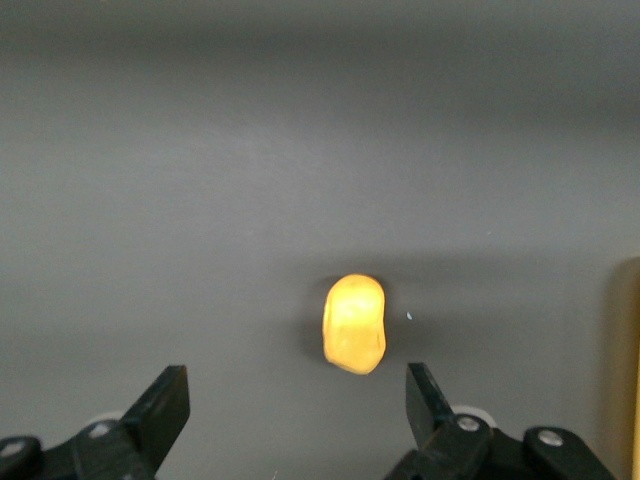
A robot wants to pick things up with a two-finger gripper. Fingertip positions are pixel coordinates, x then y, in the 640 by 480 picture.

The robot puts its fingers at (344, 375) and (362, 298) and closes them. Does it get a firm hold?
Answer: No

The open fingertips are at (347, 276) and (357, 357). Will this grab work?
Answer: No

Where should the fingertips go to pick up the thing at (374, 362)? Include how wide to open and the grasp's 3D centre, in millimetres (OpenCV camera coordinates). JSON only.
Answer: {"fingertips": [[312, 322], [391, 318]], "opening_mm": 75, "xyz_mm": [28, 72, 370]}

